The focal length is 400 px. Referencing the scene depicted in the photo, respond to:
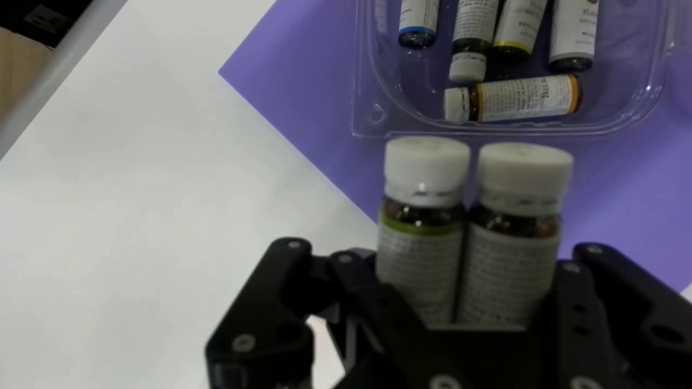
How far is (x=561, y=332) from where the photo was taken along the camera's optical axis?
0.085m

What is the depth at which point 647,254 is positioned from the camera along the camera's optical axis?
25.2cm

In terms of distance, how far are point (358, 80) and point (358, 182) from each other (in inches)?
2.88

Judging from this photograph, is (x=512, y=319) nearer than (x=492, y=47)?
Yes

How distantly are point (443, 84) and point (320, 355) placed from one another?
21.5cm

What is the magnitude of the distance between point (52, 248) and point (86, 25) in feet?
0.601

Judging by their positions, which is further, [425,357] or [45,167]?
[45,167]

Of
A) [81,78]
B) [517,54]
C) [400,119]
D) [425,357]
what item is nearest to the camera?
[425,357]

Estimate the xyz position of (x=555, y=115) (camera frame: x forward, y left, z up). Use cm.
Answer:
(24.7, -12.9, 5.1)

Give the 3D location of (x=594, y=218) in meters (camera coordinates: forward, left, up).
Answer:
(0.257, -0.160, -0.014)

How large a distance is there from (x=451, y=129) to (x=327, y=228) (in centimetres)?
11.0

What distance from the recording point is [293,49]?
11.42 inches

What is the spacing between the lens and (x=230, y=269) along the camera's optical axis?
0.975 feet

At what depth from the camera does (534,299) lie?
0.102 meters

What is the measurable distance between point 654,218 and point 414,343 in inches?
9.75

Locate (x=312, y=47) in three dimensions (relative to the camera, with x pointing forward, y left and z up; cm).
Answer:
(28.8, 2.6, 10.8)

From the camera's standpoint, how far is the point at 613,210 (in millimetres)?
255

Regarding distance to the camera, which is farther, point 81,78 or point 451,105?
point 81,78

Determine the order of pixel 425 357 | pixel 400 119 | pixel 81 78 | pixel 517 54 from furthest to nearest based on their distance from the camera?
pixel 81 78 > pixel 400 119 > pixel 517 54 > pixel 425 357

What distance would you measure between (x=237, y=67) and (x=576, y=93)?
230mm

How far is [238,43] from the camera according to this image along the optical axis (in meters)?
0.297

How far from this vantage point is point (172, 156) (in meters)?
0.306

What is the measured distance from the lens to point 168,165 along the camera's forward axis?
12.07 inches
